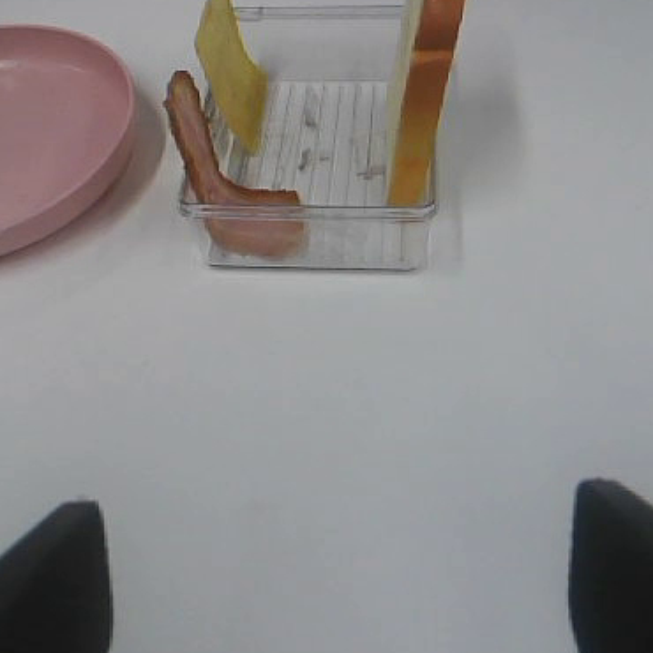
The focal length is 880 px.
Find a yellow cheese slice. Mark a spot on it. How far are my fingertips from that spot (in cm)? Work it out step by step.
Where the fingertips would meet: at (361, 619), depth ≈ 11.6 cm
Yellow cheese slice: at (237, 80), depth ≈ 53.2 cm
Forward = object depth - fingertip depth = 53.2 - 11.6 = 41.6 cm
Right of the fingertips ≈ -5.7 cm
Down from the fingertips ≈ -18.4 cm
Total distance = √(forward² + right² + down²) = √(41.6² + (-5.7)² + (-18.4)²) = 45.8 cm
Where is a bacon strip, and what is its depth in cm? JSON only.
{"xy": [267, 239], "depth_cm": 46.3}
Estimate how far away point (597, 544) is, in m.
0.11
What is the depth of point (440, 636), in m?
0.35
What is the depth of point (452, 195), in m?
0.51
